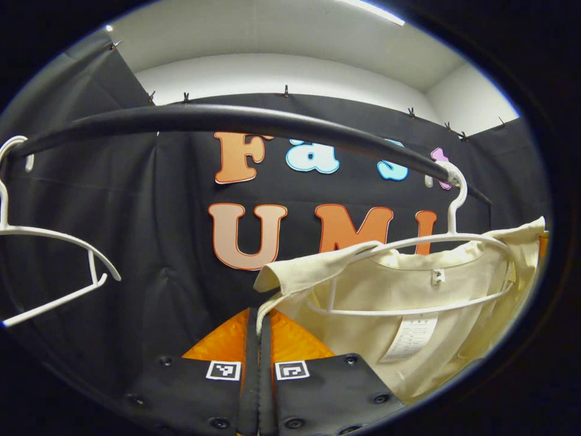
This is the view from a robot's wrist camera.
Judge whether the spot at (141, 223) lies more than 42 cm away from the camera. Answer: yes
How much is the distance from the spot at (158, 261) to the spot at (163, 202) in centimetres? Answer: ~31.2 cm
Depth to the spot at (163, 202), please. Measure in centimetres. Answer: ~74.6 cm
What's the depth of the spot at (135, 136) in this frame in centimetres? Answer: ~55.5 cm
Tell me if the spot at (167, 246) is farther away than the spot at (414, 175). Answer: no
